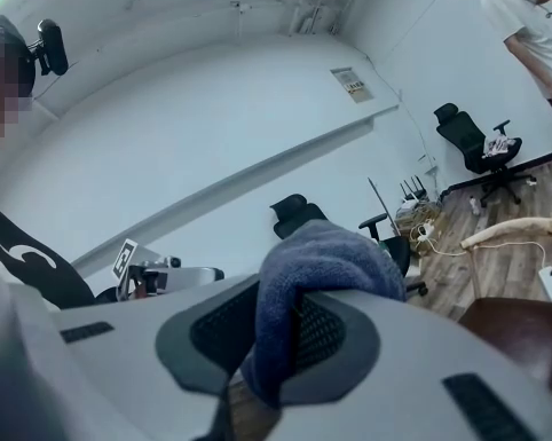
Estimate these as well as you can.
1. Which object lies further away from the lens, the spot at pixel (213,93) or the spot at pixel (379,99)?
the spot at pixel (379,99)
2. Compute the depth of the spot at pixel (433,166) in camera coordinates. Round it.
6 feet
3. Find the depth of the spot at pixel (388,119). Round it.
6 feet
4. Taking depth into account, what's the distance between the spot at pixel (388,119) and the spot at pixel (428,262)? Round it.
6 feet
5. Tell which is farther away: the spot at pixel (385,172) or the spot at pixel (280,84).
the spot at pixel (385,172)
